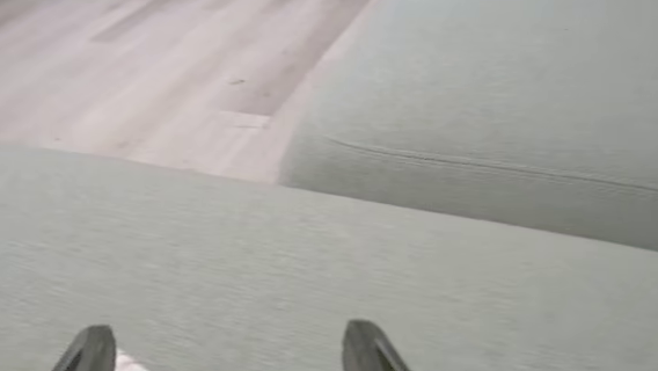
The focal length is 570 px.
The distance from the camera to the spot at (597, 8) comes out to 25 inches.
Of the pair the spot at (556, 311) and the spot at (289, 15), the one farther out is the spot at (289, 15).
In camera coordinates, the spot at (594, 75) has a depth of 21 inches.
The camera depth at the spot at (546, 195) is 18 inches.
